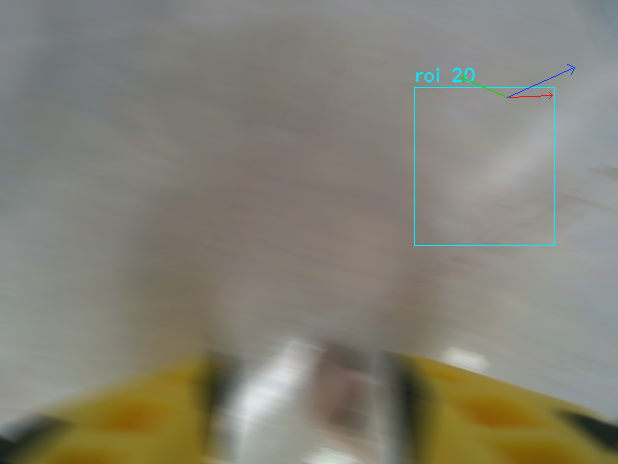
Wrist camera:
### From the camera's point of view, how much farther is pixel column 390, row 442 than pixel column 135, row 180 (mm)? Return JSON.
{"answer_mm": 35}

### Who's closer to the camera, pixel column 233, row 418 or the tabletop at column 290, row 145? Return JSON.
{"answer": "tabletop at column 290, row 145"}

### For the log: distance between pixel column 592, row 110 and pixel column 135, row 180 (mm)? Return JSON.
{"answer_mm": 96}

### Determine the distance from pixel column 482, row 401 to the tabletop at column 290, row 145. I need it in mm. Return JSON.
{"answer_mm": 60}

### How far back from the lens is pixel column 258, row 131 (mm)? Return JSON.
{"answer_mm": 74}

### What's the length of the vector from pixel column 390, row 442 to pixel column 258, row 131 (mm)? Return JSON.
{"answer_mm": 94}

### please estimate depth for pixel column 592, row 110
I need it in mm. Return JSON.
{"answer_mm": 79}

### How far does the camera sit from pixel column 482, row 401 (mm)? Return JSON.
{"answer_mm": 69}

